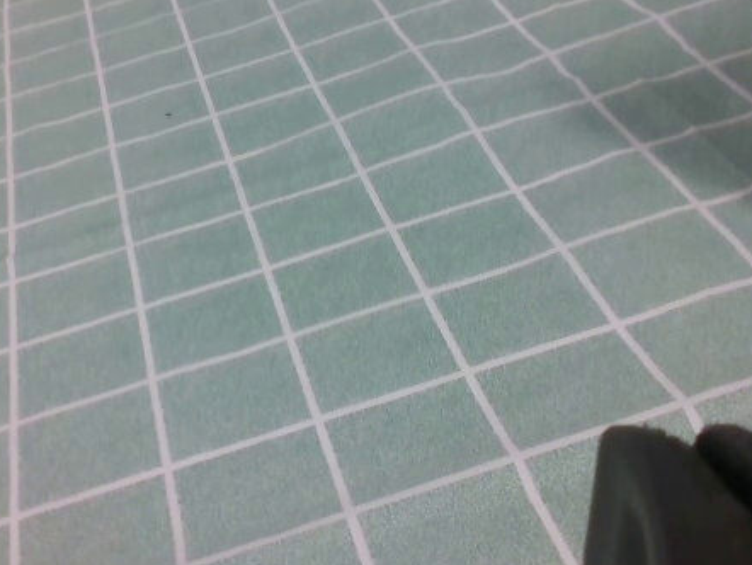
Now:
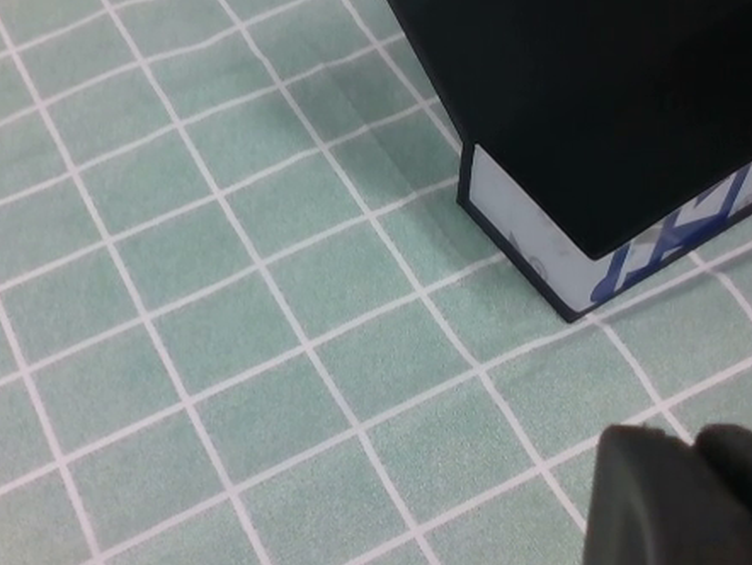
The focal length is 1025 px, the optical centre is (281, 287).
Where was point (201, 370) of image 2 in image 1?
[486, 342]
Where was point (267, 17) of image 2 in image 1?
[580, 46]
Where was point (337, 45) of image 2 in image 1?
[659, 64]
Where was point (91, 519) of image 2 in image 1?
[345, 476]
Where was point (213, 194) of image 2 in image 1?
[510, 190]
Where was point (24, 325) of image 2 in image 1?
[295, 297]
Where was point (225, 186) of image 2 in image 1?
[524, 182]
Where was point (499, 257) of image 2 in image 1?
out of view
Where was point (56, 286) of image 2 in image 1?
[332, 265]
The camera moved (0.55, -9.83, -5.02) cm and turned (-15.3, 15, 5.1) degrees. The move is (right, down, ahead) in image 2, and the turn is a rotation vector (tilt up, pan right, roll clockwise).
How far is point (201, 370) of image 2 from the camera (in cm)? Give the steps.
In image 1: (486, 342)
Lens distortion: small
With the camera's turn undone = (486, 342) rotated by (15.3, -15, -5.1) degrees = (207, 58)
Shift in y = 58 - 370 = -312 px
Pixels from centre = 58 - 287 = -229 px
Depth = (focal length * move down - pixels from centre * move ahead) / shift = (1025 * (-9.83) - (-229) * (-5.02)) / (-312) = (-10075.75 - 1149.58) / (-312) = -11225.33 / (-312) = 36.0 cm
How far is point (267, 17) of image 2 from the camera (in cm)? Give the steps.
In image 1: (580, 46)
Lens distortion: small
With the camera's turn undone = (580, 46) rotated by (15.3, -15, -5.1) degrees = (282, -271)
Shift in y = -271 - 17 = -288 px
Pixels from centre = -271 - 287 = -558 px
Depth = (focal length * move down - pixels from centre * move ahead) / shift = (1025 * (-9.83) - (-558) * (-5.02)) / (-288) = (-10075.75 - 2801.16) / (-288) = -12876.91 / (-288) = 44.7 cm
